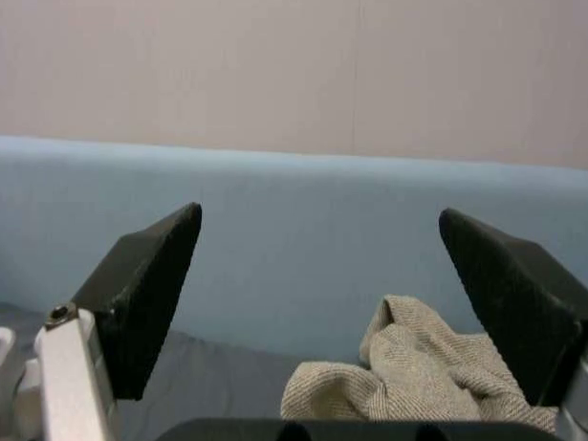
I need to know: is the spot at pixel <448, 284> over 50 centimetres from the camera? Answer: Yes
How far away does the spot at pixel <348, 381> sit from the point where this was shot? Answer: About 44.8 centimetres
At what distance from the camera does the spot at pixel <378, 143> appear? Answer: About 85.2 centimetres
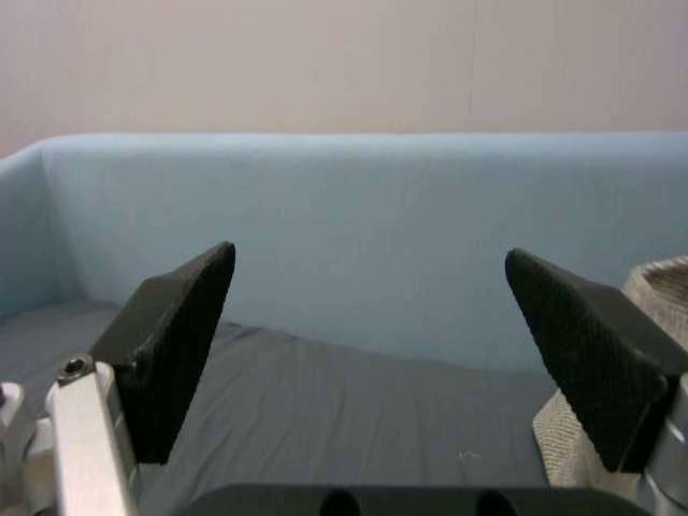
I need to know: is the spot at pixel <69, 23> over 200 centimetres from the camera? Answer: No
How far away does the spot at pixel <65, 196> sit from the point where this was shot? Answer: About 102.0 centimetres
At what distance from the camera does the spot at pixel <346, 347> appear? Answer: About 77.9 centimetres
